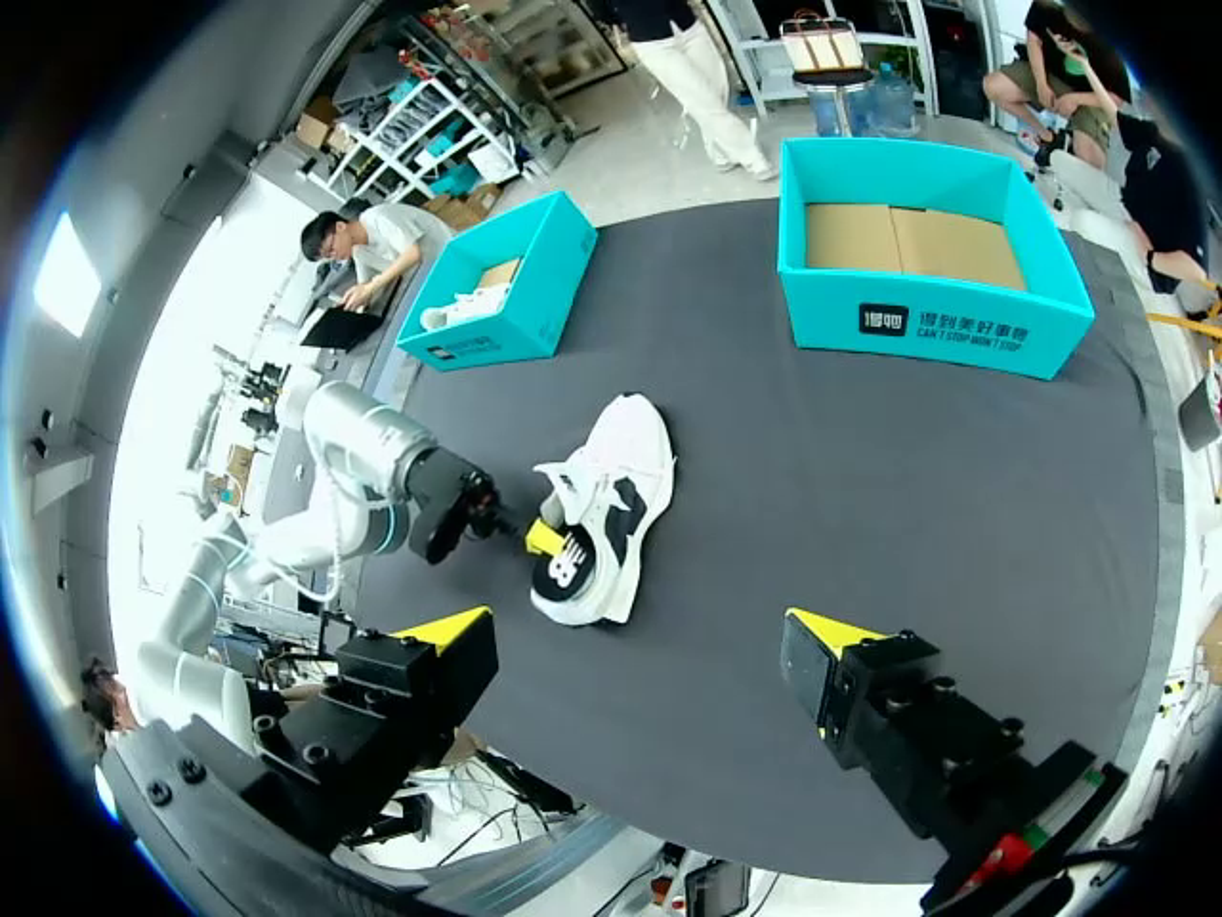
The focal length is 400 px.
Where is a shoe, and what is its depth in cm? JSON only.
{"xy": [613, 488], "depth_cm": 43.8}
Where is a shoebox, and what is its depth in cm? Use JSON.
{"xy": [545, 234], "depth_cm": 58.5}
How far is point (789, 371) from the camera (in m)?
0.462
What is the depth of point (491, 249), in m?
0.791
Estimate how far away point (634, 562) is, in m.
0.461
